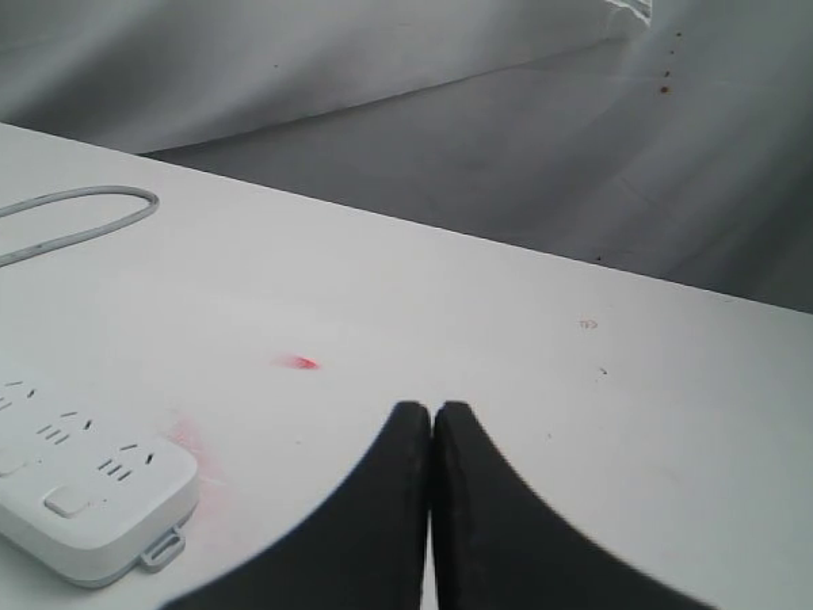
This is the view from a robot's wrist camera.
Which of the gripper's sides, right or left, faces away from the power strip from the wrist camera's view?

right

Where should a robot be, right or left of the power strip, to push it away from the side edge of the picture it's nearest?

left

